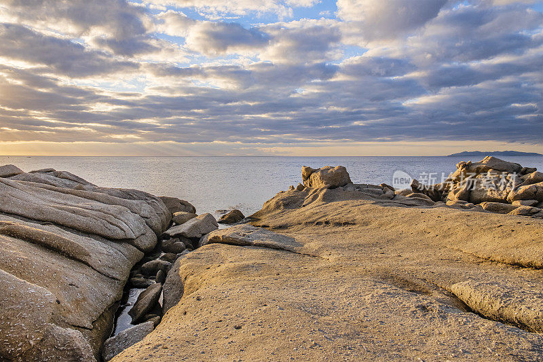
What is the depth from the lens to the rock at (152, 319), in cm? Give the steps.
Edge pixels: (144, 321), (160, 321)
True span parallel to the image plane ≈ 31.1 cm
Span in the image = 160 − 144 = 16 px
Focal length ≈ 320 px
Depth = focal length × true span / span in the image = 320 × 31.1 / 16 = 622.0 cm
